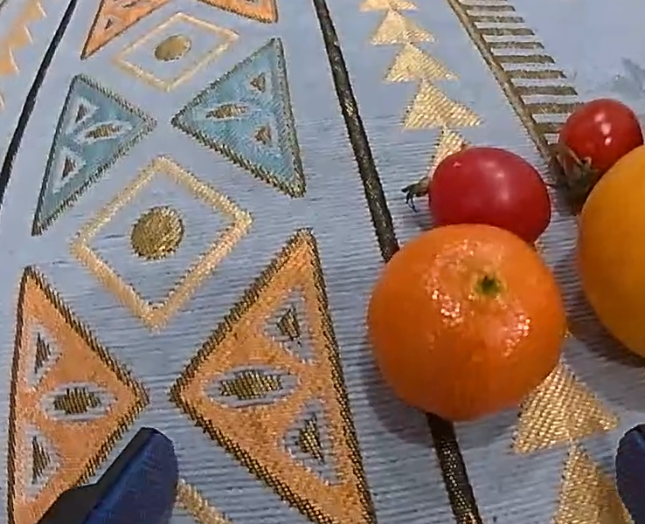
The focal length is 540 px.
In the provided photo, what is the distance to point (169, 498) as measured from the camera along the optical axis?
0.11m

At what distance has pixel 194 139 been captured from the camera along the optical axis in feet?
0.58

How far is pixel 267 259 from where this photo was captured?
0.15m

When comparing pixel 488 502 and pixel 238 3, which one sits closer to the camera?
pixel 488 502

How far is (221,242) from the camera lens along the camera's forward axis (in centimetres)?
15.2

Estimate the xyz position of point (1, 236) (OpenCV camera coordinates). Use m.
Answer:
(-0.110, -0.010, 0.160)

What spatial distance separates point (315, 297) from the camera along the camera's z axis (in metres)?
0.14

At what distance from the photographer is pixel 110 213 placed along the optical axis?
16.1 centimetres

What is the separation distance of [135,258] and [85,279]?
1.7 centimetres

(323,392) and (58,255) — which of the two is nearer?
(323,392)

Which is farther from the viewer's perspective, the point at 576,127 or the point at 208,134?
the point at 208,134

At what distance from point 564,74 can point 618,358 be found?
124mm

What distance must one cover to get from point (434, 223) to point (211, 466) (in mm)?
82

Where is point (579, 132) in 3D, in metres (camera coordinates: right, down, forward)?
(0.075, -0.039, 0.144)

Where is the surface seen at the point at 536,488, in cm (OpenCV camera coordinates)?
(4.8, 5.2, 10.8)

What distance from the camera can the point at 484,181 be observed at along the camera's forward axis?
127mm

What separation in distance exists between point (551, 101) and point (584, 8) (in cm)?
9.1

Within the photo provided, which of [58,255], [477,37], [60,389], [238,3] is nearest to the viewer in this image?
[60,389]

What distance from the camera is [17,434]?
122 mm

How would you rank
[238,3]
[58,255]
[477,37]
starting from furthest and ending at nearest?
[238,3] → [477,37] → [58,255]

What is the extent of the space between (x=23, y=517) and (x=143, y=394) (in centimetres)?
4.7

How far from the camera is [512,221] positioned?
0.414ft

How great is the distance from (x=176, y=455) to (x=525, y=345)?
0.08 metres
